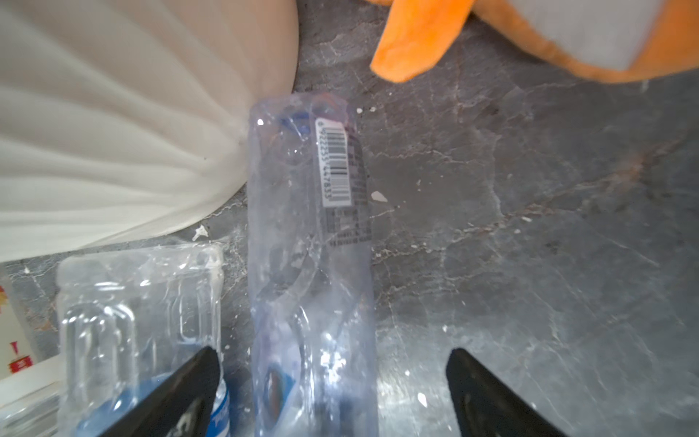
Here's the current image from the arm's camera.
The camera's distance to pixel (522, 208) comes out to 12.5 centimetres.
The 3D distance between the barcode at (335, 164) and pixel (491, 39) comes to 11.3 centimetres.
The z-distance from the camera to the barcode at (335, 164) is 9.0 centimetres.
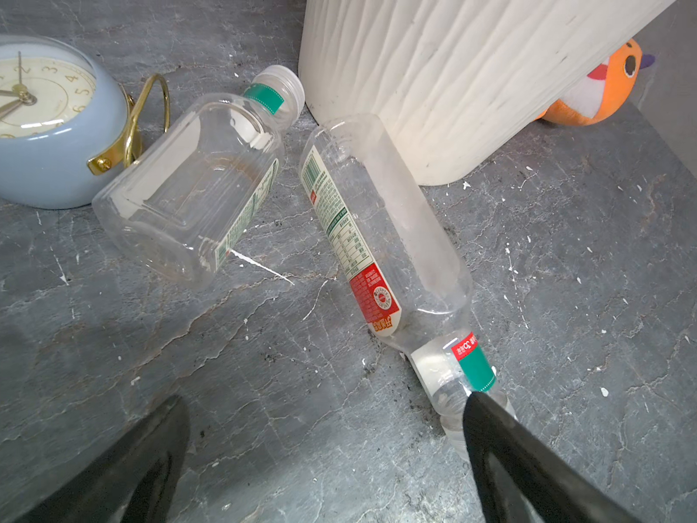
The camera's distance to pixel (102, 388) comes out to 14.5 centimetres.
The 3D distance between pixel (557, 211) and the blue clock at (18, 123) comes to 45.5 centimetres.
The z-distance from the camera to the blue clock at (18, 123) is 13.3 centimetres.
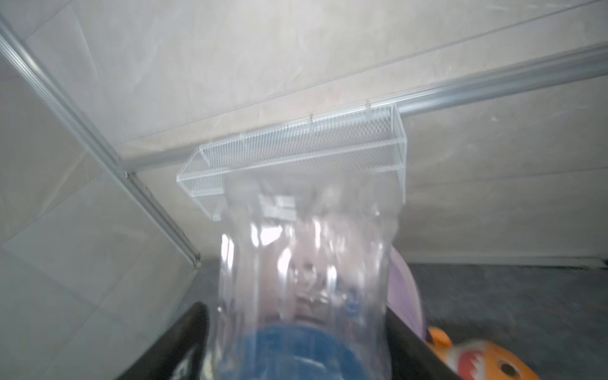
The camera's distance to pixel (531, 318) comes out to 42.8 centimetres.
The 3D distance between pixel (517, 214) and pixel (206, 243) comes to 91.6 centimetres.
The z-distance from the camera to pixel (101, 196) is 62.4 centimetres.
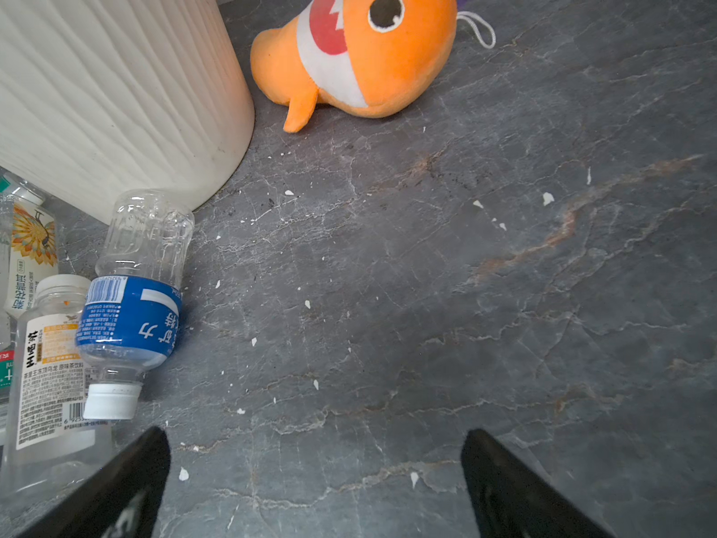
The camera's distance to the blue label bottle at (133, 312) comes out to 18.7 centimetres.
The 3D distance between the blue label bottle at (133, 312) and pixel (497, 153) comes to 30.1 centimetres.
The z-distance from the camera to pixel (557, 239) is 23.5 centimetres.
